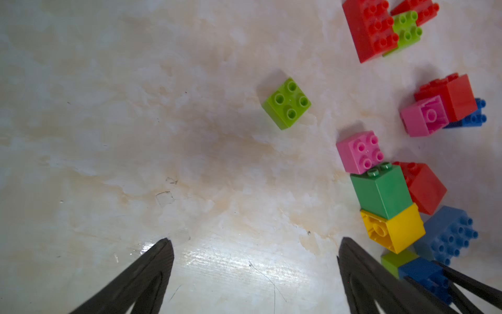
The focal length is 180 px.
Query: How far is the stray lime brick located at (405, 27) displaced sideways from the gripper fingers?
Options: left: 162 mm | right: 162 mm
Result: right: 162 mm
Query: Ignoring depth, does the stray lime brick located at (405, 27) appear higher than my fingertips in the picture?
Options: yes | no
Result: yes
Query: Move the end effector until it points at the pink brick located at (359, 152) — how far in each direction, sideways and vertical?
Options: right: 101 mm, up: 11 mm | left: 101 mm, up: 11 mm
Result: right: 101 mm, up: 11 mm
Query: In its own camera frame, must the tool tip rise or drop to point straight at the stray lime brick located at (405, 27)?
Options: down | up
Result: up
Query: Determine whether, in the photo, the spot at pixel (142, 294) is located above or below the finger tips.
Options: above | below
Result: below
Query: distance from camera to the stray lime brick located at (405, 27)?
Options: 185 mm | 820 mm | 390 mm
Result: 185 mm
